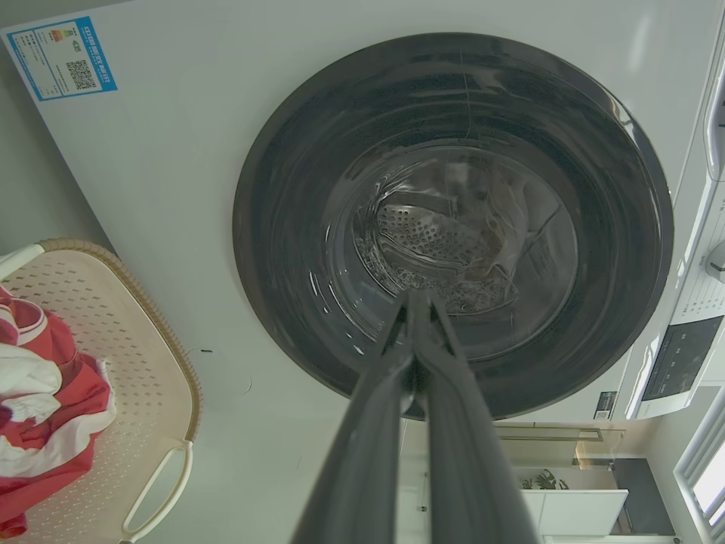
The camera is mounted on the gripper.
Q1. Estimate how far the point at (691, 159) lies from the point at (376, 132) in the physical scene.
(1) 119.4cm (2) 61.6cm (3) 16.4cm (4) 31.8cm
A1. (4) 31.8cm

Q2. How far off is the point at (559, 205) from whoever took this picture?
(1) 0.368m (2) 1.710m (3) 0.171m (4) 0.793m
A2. (1) 0.368m

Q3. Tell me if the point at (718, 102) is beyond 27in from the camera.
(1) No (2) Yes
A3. (1) No

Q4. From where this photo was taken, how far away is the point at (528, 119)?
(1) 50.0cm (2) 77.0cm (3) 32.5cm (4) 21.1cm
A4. (3) 32.5cm

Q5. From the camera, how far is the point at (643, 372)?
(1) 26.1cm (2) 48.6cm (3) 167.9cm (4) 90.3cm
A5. (2) 48.6cm

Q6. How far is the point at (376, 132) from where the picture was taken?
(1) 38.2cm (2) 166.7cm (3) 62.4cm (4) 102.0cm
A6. (1) 38.2cm

